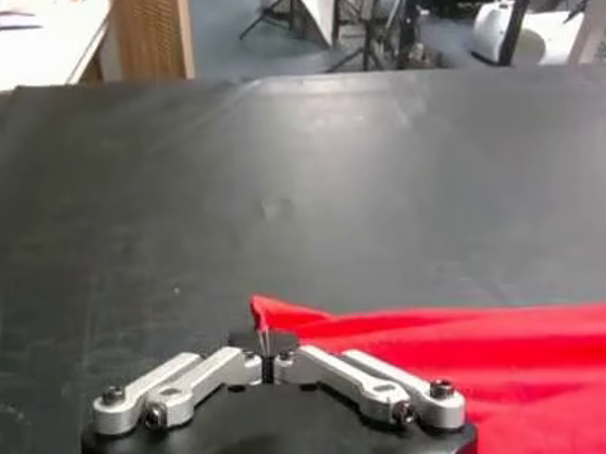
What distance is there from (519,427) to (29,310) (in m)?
0.241

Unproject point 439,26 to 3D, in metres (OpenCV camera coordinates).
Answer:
(0.899, -1.336, 3.394)

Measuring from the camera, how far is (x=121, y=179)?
0.343m

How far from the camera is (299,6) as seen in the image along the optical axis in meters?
3.233

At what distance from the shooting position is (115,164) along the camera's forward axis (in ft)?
1.178

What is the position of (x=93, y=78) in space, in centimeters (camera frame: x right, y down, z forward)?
(-43.2, -30.6, 97.1)

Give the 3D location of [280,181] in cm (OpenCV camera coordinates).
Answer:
(-1.7, -3.3, 35.3)

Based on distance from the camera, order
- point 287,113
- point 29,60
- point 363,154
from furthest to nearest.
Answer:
point 29,60
point 287,113
point 363,154

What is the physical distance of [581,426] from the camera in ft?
0.679

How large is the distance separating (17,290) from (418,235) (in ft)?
0.774

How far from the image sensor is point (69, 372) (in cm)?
21.7

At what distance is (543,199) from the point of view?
350 millimetres

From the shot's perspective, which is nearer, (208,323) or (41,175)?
(208,323)

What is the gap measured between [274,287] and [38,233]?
154 millimetres

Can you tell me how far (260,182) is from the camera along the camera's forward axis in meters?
0.350

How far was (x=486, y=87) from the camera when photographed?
496mm

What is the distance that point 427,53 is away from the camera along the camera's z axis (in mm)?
2987

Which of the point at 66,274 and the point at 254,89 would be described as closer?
the point at 66,274

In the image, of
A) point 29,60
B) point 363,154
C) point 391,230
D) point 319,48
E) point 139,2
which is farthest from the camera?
point 319,48

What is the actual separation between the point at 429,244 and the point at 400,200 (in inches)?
1.78

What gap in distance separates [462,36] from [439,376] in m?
3.374

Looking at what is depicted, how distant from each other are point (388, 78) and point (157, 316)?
361mm

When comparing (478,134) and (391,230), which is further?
(478,134)
